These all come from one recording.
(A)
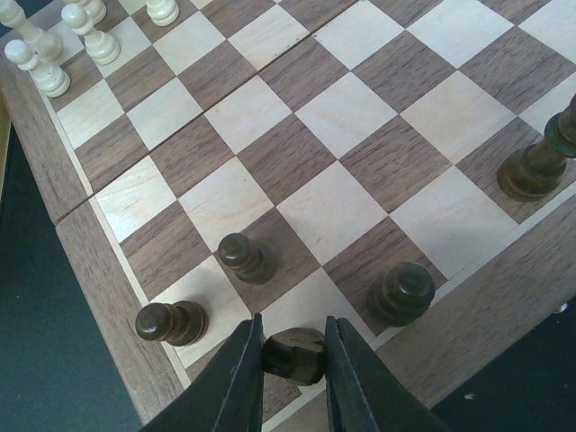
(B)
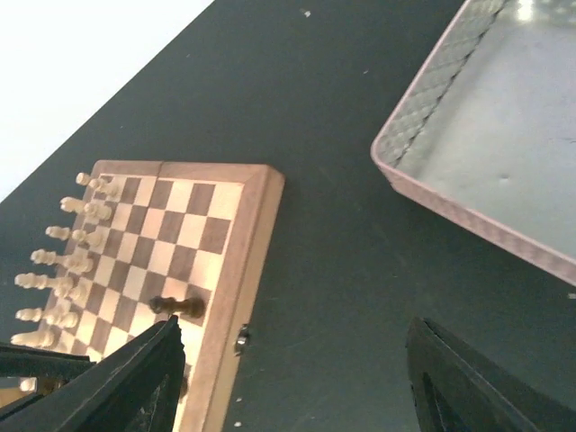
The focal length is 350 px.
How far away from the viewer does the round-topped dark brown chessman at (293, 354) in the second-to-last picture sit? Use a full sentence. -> The camera depth at the round-topped dark brown chessman at (293, 354) in the second-to-last picture is 3.4 in.
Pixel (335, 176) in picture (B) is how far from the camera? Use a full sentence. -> Along the camera's viewing axis, pixel (335, 176) in picture (B) is 11.4 in out.
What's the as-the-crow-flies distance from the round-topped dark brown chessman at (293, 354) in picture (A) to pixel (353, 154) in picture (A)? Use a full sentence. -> The actual distance between the round-topped dark brown chessman at (293, 354) in picture (A) and pixel (353, 154) in picture (A) is close to 3.2 in.
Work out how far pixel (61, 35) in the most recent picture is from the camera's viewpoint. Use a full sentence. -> Along the camera's viewing axis, pixel (61, 35) in the most recent picture is 18.6 in out.
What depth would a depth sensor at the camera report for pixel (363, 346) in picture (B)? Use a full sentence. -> The range from the camera to pixel (363, 346) in picture (B) is 9.5 in.
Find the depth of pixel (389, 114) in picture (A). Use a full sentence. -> The range from the camera to pixel (389, 114) in picture (A) is 5.5 in.
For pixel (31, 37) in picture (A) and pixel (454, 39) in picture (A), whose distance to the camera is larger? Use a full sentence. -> Of pixel (31, 37) in picture (A) and pixel (454, 39) in picture (A), the more distant from the viewpoint is pixel (31, 37) in picture (A).
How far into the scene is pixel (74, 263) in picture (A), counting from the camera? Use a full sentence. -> Pixel (74, 263) in picture (A) lies at roughly 5.9 in from the camera.
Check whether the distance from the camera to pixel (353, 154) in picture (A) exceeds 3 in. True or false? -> True
